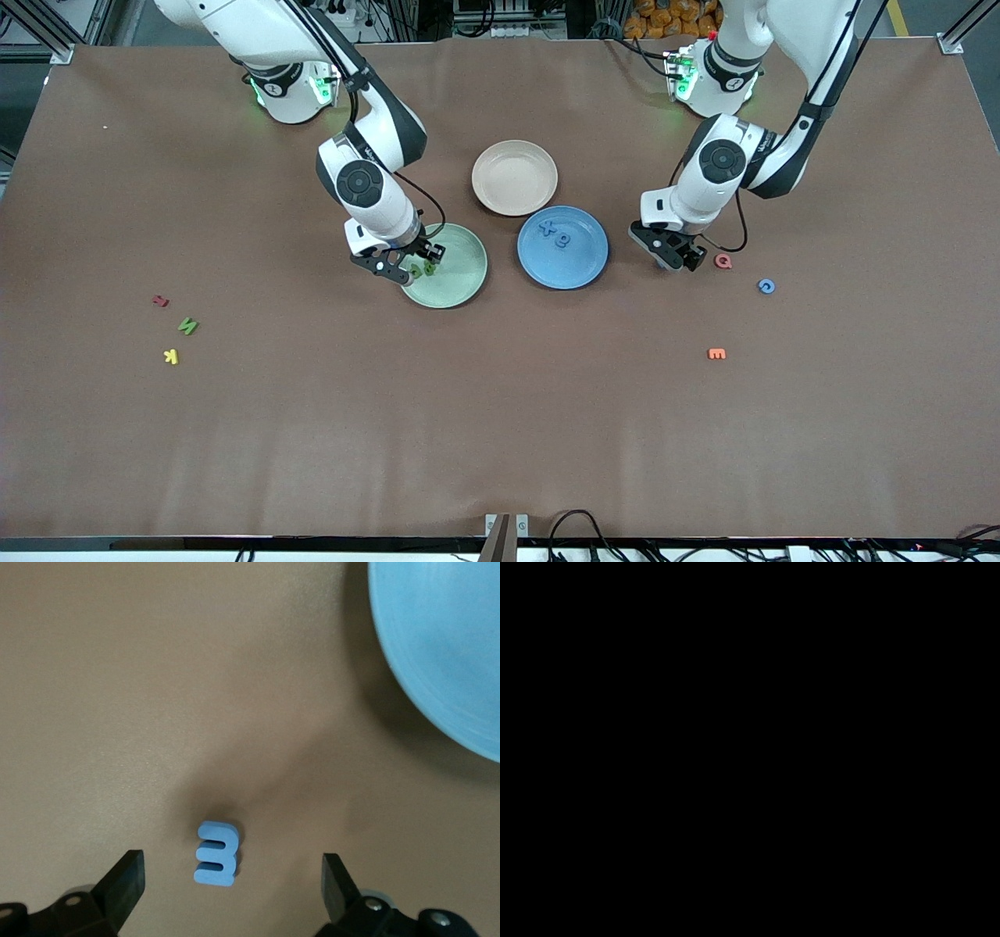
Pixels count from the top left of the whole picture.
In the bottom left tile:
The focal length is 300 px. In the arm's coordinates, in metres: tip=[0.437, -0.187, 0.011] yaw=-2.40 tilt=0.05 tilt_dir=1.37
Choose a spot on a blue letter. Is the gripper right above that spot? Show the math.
Blue letter: at (215, 853)
Spot straight below the gripper: (235, 857)
Gap right in the picture ≈ -0.011 m
Gap up in the picture ≈ 0.002 m
Picture right, in the arm's axes = (cos(yaw), sin(yaw)) = (cos(-2.40), sin(-2.40)) = (-0.737, -0.675)
Picture up, in the arm's axes = (-sin(yaw), cos(yaw)) = (0.675, -0.737)
Move = gap right × picture right + gap up × picture up = -0.011 × (-0.737, -0.675) + 0.002 × (0.675, -0.737) = (0.009, 0.006) m
Target = tip + move = (0.437, -0.187) + (0.009, 0.006) = (0.446, -0.181) m
Length of the move = √(0.009² + 0.006²) = 0.011 m
Lined up (within 0.02 m)? 0.011 < 0.02, so yes
